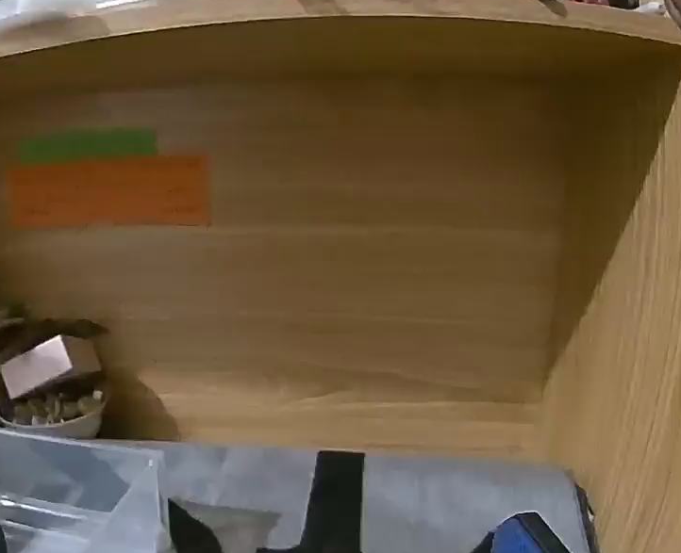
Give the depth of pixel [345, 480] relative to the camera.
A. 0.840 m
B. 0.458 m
B
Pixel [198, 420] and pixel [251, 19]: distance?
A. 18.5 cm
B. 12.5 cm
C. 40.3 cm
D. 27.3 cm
C
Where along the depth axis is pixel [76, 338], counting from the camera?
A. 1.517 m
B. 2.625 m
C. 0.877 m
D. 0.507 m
D
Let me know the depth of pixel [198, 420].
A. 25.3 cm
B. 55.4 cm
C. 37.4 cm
B
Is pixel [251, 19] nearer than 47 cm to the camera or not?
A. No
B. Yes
B
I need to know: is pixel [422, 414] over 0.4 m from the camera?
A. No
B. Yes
B
